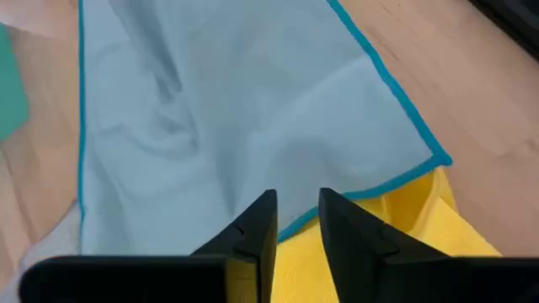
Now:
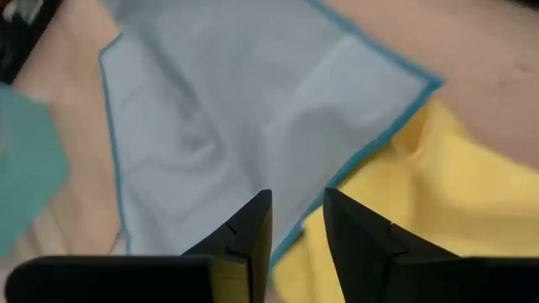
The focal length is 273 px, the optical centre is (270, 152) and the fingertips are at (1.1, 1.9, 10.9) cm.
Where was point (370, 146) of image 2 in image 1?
[357, 195]
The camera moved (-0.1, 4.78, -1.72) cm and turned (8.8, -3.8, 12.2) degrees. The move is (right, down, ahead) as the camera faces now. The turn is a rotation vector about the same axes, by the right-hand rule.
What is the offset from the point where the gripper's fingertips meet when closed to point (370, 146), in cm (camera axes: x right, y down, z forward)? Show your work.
Same point in image 1: (357, 195)
Lens distortion: small
With the camera's turn undone = (357, 195) rotated by (-8.8, 3.8, -12.2) degrees = (393, 218)
Parallax in y = 218 − 146 = 72 px
Pixels from centre = 218 − 152 = 66 px
Depth = (focal length × move down − pixels from centre × move ahead) / parallax = (273 × 4.78 − 66 × (-1.72)) / 72 = (1304.94 − (-113.52)) / 72 = 1418.46 / 72 = 19.7 cm
Right of the camera = (x − centre x) × depth / focal length = (370 − 270) × 19.7 / 273 = 7.2 cm
Down from the camera = (y − centre y) × depth / focal length = (146 − 152) × 19.7 / 273 = -0.4 cm
From the fingertips = (right, down, depth) − fingertips = (7.2, -0.4, 19.7) − (1.1, 1.9, 10.9) = (6.1, -2.3, 8.8) cm
Between the fingers? no
